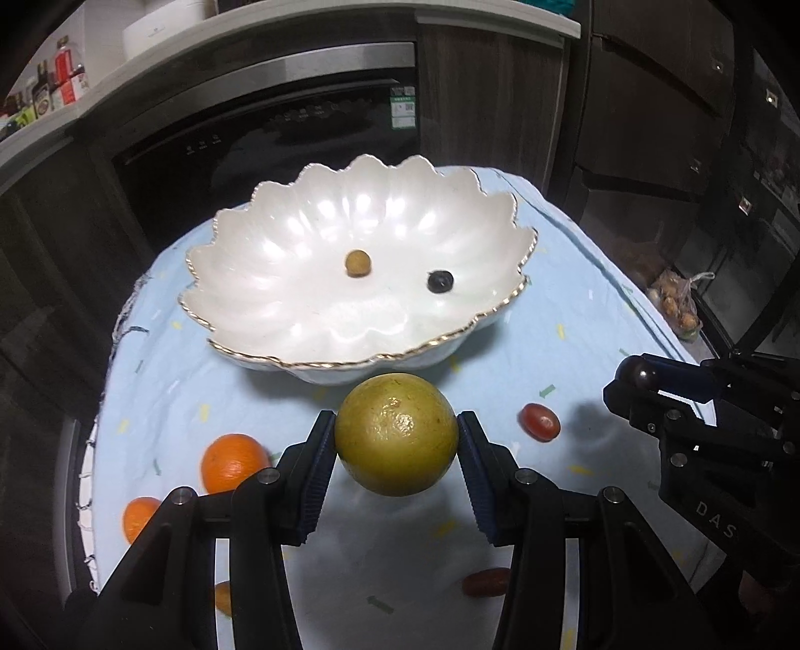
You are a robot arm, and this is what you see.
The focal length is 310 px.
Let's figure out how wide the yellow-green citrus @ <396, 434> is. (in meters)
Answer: About 0.042 m.
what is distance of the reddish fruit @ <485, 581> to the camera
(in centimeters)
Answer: About 11.6 cm.
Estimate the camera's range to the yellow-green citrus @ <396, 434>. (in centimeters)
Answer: About 9.3 cm.
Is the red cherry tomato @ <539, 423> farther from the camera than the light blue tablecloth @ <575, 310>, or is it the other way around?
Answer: The light blue tablecloth.
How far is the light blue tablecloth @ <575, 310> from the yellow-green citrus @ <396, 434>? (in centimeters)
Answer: About 22.1 cm.
